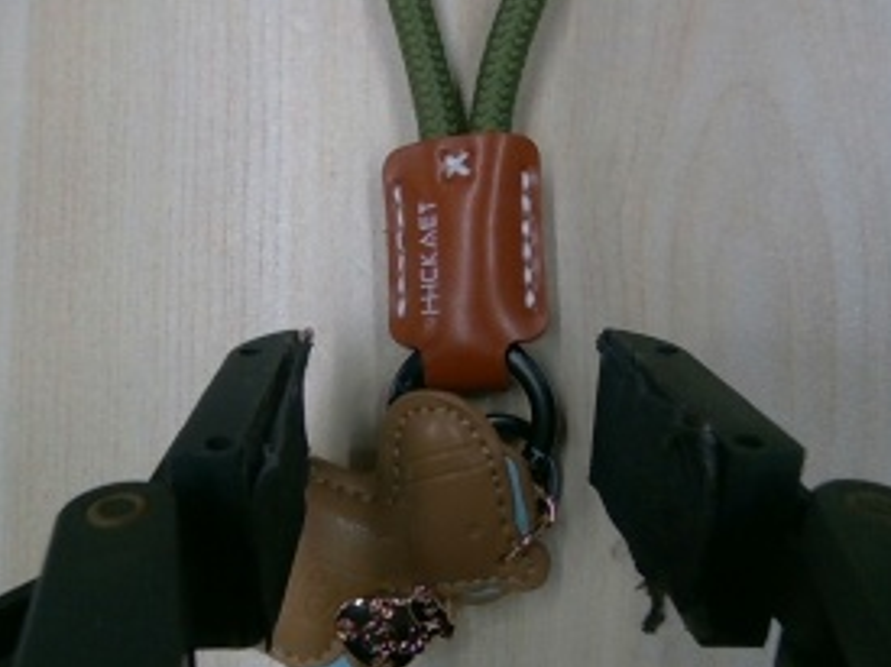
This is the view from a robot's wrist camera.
- How about the tan leather charm at pixel [464, 189], does it exceed 5 cm across? Reply YES or NO.
- NO
- Please tell me how long the tan leather charm at pixel [464, 189] is. Tell me briefly.
- 3.9 cm or so.
